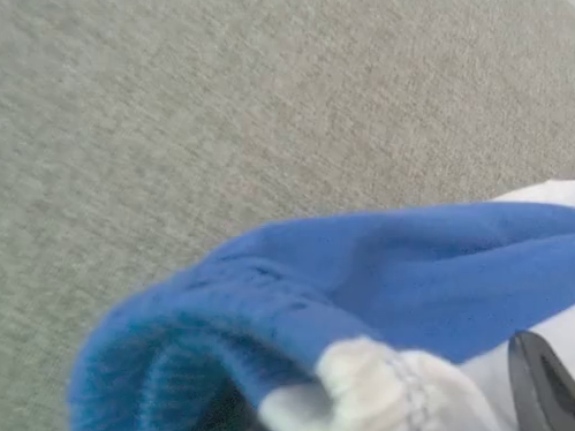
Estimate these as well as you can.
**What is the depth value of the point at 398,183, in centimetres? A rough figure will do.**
15 centimetres

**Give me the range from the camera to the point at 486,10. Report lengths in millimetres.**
204 millimetres

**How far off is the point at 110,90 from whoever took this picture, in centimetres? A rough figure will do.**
12 centimetres

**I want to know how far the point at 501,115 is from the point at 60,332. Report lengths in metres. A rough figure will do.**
0.14 metres

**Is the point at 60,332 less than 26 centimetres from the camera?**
yep

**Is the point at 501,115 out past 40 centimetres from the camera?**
nope

